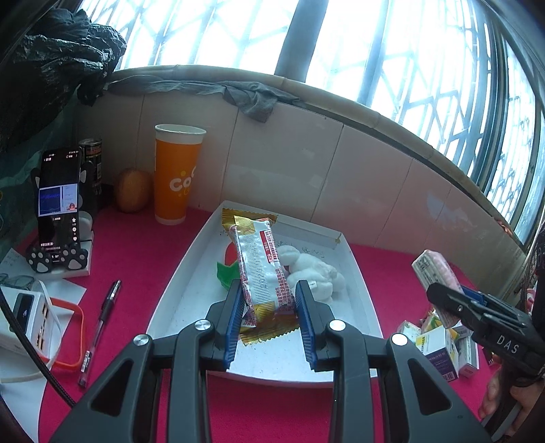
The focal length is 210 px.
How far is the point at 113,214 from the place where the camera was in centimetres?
31.5

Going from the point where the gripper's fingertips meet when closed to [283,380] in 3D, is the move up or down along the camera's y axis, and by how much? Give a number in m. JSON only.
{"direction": "down", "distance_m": 0.091}

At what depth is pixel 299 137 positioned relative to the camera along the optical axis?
35.9cm

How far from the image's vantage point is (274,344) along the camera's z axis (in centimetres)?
21.5

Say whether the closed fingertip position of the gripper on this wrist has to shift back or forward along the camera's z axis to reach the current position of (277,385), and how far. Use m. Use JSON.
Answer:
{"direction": "forward", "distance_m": 0.030}

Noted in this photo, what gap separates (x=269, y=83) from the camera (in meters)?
0.321

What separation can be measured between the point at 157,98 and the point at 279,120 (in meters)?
0.236

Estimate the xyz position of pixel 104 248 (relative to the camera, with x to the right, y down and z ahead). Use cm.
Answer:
(-25.1, 2.6, 24.6)

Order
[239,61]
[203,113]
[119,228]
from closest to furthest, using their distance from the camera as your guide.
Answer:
[119,228]
[203,113]
[239,61]

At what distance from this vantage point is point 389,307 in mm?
313

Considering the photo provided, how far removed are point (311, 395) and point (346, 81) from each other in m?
0.701

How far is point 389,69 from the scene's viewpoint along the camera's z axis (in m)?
0.447

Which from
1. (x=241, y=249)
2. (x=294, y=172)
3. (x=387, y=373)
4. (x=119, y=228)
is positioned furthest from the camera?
(x=294, y=172)

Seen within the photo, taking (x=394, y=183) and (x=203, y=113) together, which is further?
(x=394, y=183)

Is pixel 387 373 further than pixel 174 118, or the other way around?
pixel 174 118

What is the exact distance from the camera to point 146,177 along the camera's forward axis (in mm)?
327

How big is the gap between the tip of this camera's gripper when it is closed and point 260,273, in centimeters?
2.2

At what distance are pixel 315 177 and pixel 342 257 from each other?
16.4cm

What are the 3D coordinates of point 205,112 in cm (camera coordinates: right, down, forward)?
(-11.5, -21.4, 32.2)

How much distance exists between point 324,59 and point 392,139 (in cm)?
31.3

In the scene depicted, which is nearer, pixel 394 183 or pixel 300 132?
pixel 300 132

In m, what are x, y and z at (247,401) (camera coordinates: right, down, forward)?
(-0.021, 0.162, 0.152)

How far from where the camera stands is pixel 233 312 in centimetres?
8.5

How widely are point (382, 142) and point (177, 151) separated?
1.279ft

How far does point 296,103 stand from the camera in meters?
0.343

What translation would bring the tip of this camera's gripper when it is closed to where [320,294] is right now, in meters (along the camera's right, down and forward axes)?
(0.062, 0.043, 0.117)

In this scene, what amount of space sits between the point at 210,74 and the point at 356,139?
0.310 m
